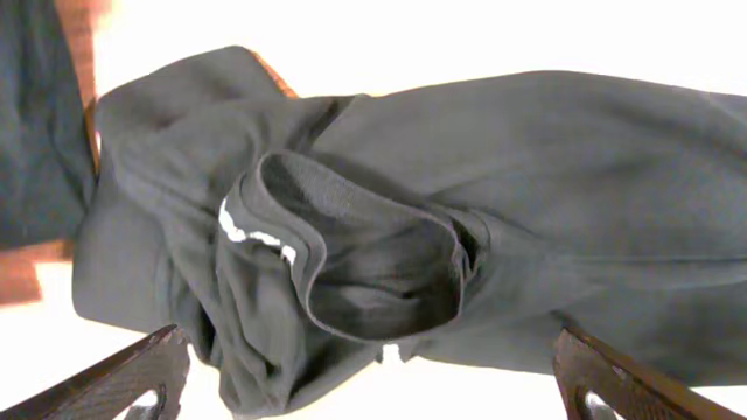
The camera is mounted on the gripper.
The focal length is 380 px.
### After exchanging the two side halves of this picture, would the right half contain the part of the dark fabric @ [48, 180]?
Yes.

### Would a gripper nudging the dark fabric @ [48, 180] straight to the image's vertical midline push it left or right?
Right.

